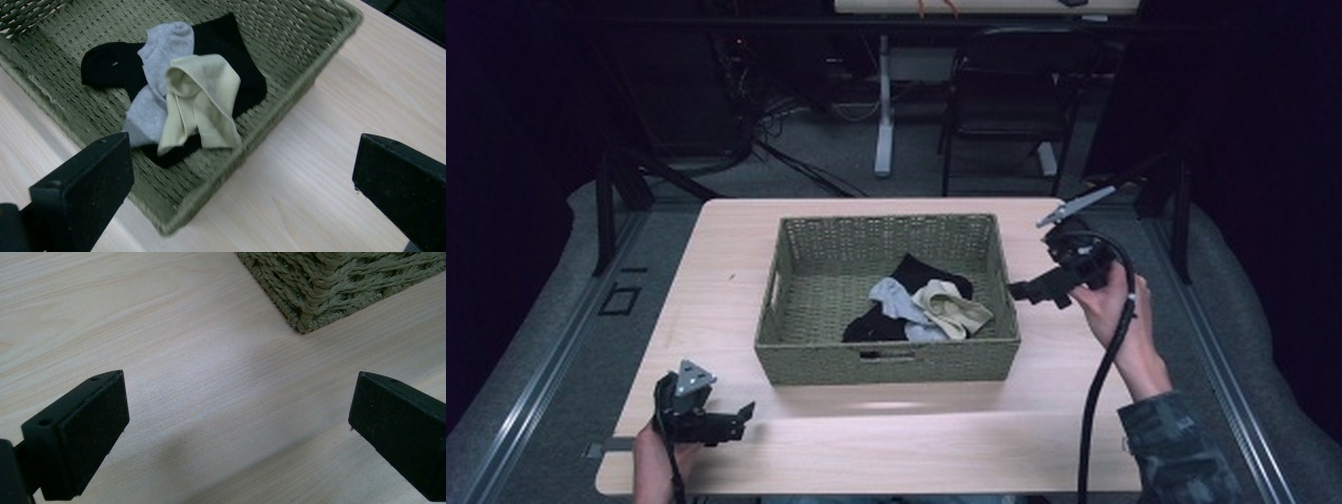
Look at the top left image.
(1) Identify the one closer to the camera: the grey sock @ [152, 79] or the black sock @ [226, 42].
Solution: The grey sock
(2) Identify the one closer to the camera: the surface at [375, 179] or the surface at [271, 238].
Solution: The surface at [375, 179]
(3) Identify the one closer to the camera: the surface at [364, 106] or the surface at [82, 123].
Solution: The surface at [82, 123]
